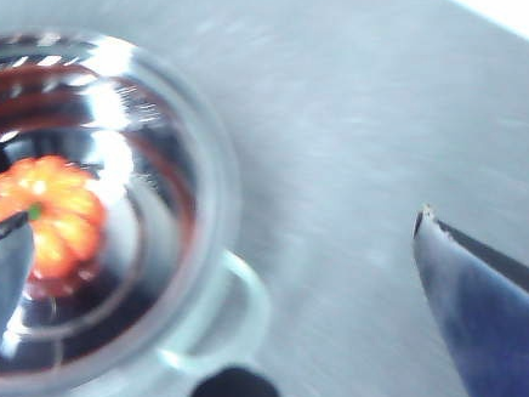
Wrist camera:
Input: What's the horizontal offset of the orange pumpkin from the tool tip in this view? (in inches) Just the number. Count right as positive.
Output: -4.4
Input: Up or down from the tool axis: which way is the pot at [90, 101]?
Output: down
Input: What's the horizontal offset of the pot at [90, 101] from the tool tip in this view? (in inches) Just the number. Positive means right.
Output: -3.8
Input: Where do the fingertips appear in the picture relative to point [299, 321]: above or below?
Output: above
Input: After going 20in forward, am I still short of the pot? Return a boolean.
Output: false
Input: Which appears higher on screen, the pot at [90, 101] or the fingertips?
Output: the pot at [90, 101]
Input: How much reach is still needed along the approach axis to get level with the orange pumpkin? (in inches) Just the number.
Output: 7.5
